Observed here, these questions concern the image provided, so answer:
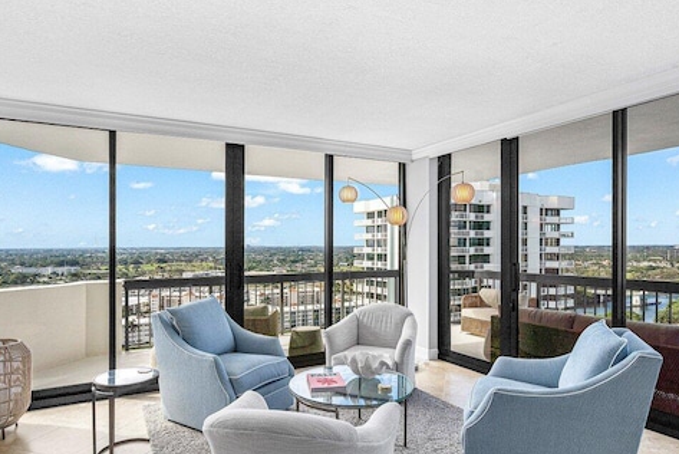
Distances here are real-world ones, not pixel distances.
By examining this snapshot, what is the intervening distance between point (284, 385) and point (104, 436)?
138cm

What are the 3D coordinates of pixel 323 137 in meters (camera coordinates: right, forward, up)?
(-0.18, 5.32, 1.00)

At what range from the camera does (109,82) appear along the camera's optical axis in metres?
3.52

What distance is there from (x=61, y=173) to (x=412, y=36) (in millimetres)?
3422

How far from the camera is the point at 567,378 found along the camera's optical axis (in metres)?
2.84

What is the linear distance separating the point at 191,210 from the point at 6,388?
7.24ft

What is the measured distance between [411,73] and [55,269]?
11.6ft

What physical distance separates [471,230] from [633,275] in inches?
72.1

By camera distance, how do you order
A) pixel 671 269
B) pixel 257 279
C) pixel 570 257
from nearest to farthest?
pixel 671 269
pixel 570 257
pixel 257 279

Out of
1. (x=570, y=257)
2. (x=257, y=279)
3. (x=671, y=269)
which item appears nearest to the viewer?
(x=671, y=269)

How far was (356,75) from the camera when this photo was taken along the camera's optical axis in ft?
11.1

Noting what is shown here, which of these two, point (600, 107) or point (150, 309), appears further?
point (150, 309)

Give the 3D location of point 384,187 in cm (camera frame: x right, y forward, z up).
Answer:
(57, 611, 50)

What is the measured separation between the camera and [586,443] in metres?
2.43

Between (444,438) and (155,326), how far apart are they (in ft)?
7.69

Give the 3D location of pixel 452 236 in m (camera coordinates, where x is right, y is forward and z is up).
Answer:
(1.35, 5.68, -0.11)

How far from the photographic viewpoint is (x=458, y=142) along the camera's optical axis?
5353 mm

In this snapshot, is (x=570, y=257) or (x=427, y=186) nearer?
(x=570, y=257)

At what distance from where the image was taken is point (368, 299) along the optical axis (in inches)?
238

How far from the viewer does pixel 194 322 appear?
12.6ft

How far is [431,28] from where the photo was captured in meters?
2.65

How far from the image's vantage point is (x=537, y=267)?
464 centimetres
